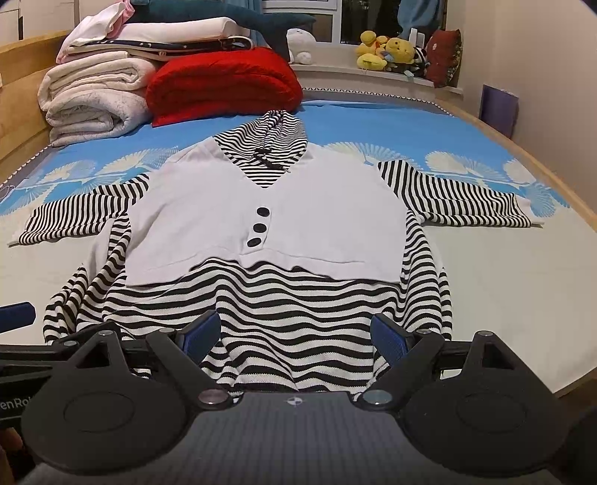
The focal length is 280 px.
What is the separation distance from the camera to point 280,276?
1.142ft

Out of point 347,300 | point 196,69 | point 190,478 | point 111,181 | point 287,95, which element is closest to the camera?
point 190,478

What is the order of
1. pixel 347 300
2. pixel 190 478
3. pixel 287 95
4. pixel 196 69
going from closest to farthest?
pixel 190 478 < pixel 347 300 < pixel 196 69 < pixel 287 95

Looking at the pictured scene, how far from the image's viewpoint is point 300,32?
1.188 m

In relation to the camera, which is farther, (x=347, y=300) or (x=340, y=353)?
(x=347, y=300)

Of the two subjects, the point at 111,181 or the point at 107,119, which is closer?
the point at 111,181

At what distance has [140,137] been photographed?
83.4cm

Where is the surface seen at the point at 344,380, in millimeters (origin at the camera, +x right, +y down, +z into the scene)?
(47, 126, 244)

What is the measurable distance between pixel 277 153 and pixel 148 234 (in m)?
0.364

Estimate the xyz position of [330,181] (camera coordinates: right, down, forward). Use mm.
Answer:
(68, -135, 539)

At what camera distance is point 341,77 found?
1.284m

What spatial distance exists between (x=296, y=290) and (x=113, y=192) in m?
0.454

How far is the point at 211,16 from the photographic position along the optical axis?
0.805m

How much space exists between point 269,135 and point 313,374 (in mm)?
652

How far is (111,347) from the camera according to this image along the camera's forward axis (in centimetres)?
7.0

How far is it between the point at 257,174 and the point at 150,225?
246 millimetres

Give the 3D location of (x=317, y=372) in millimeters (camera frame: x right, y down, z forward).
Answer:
(21, 118, 250)

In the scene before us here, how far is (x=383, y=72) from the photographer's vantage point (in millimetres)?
1256

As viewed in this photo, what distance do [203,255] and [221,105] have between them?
0.780 metres

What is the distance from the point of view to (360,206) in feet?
1.564

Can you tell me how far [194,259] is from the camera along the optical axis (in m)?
0.366

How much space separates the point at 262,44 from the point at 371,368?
1251 millimetres

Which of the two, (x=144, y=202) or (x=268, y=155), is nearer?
(x=144, y=202)
